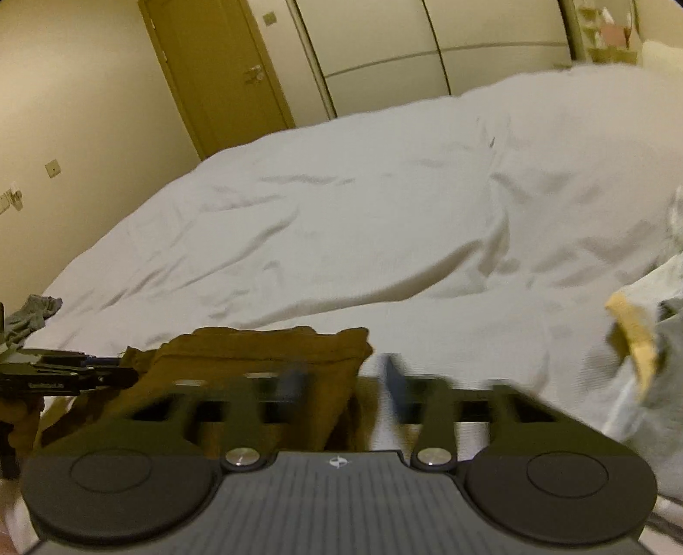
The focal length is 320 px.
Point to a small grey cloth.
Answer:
(34, 311)

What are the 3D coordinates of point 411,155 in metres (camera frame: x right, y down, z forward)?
(0.113, -0.200, 0.494)

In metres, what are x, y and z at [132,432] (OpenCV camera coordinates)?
(-0.047, 0.034, 0.055)

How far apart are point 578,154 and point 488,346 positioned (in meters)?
0.288

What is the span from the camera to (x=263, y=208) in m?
0.496

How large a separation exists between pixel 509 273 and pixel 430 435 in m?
0.198

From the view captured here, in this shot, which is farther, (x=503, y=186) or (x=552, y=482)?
(x=503, y=186)

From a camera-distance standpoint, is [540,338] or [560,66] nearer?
[540,338]

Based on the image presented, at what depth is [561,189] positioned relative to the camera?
0.262m

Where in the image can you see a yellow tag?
(632, 337)

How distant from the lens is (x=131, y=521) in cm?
3.2

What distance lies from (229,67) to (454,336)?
2458 mm

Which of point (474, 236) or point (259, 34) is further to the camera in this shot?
point (259, 34)

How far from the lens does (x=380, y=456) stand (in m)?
0.056

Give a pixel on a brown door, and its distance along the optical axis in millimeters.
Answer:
(212, 68), 1892 millimeters

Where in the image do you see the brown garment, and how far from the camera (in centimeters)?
(255, 354), 19.2 centimeters

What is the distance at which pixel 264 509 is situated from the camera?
41 mm

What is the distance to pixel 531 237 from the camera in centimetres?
24.3

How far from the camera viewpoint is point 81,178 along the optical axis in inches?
56.22

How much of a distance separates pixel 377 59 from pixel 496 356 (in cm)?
210.8

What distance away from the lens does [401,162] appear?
48.0 centimetres
